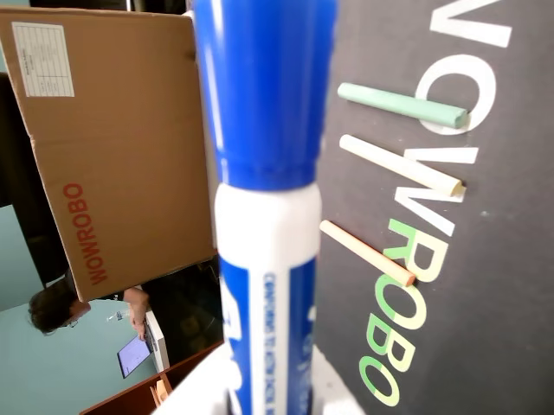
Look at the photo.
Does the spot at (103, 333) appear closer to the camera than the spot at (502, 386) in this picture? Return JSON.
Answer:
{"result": false}
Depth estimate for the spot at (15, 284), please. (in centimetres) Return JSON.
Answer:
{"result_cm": 222.1}
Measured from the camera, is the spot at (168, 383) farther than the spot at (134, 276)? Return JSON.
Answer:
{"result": true}
